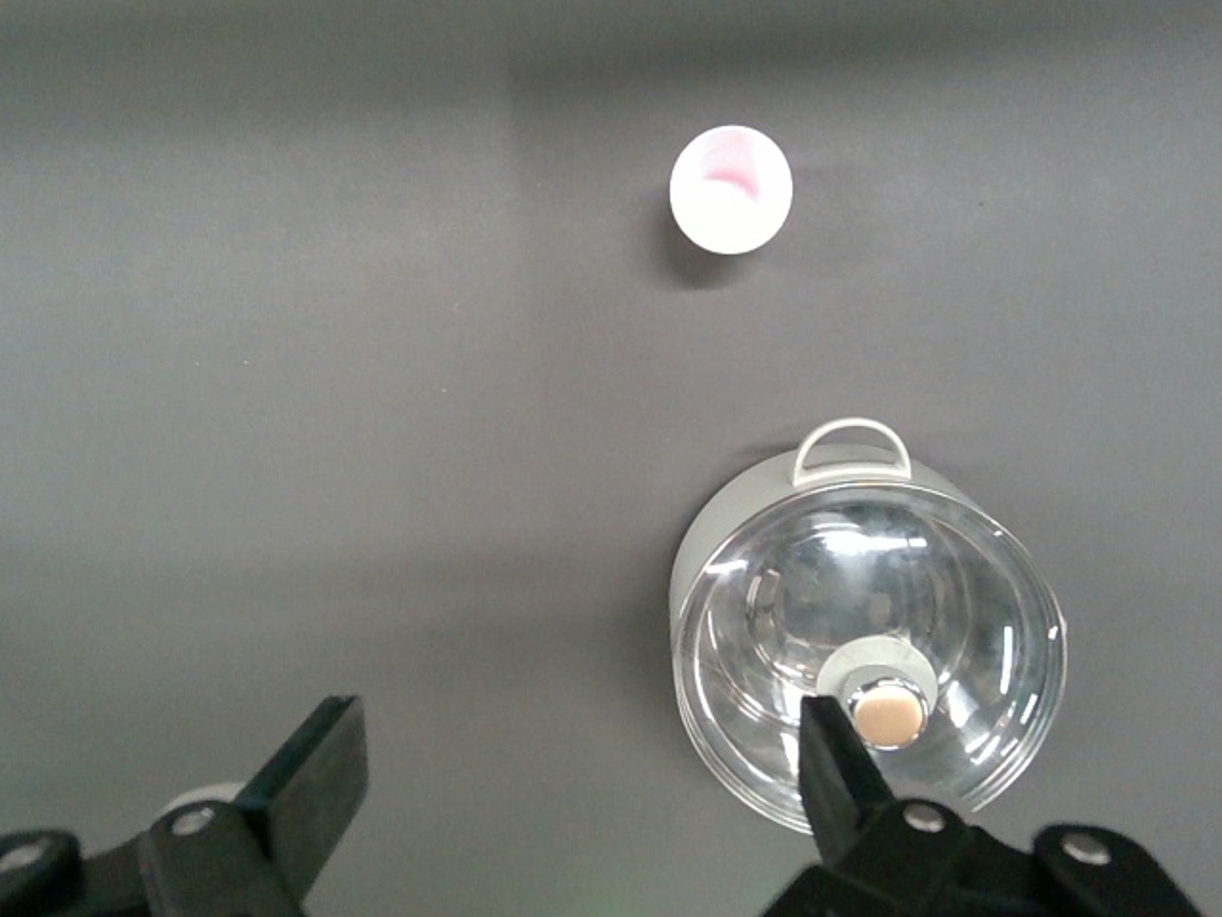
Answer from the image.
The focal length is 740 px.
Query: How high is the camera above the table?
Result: 57.1 centimeters
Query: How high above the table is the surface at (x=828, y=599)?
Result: 2.1 centimeters
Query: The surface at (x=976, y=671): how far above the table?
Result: 8.1 centimeters
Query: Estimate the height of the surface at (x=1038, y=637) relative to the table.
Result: 11.8 centimeters
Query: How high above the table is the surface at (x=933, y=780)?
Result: 11.5 centimeters
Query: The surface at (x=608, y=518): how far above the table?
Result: 0.0 centimeters
